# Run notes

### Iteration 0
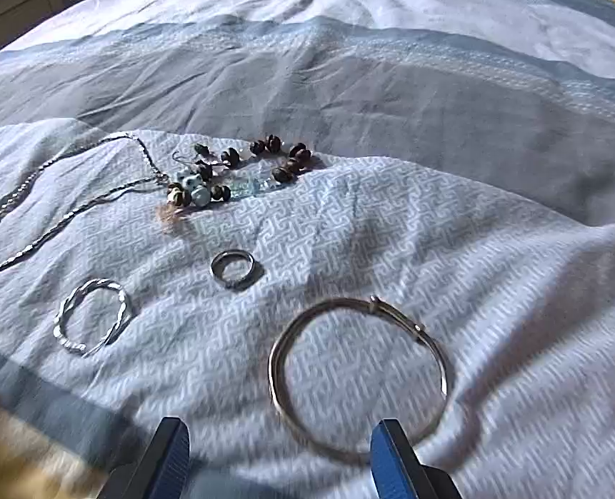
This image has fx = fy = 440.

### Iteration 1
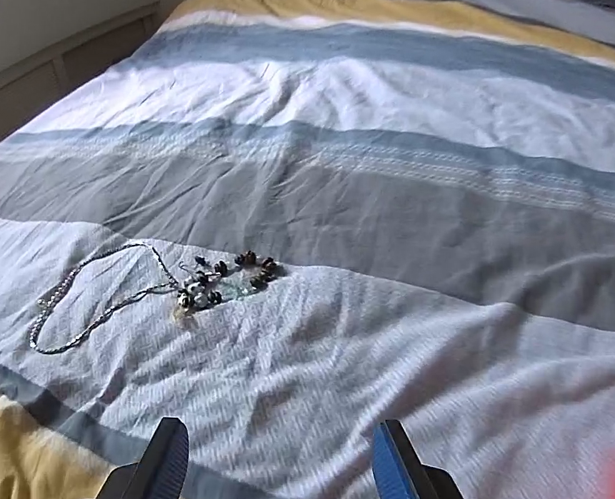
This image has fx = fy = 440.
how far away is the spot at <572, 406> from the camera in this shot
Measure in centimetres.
That's 23.8 centimetres.

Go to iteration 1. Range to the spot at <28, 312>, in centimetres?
Somewhere near 34.5 centimetres.

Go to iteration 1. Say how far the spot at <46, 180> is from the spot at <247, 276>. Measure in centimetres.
It's about 39.9 centimetres.

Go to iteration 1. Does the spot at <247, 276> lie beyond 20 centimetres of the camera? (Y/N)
Y

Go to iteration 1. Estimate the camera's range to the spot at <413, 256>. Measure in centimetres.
The camera is 35.6 centimetres from the spot at <413, 256>.

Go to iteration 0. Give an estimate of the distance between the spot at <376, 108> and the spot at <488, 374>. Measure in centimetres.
Somewhere around 19.8 centimetres.

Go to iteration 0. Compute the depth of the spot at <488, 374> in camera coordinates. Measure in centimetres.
Around 15.5 centimetres.

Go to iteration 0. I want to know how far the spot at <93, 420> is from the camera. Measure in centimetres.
It's roughly 14.9 centimetres from the lens.

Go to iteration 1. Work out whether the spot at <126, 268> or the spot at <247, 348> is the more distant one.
The spot at <126, 268> is deeper.

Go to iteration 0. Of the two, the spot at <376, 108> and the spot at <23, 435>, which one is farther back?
The more distant is the spot at <376, 108>.

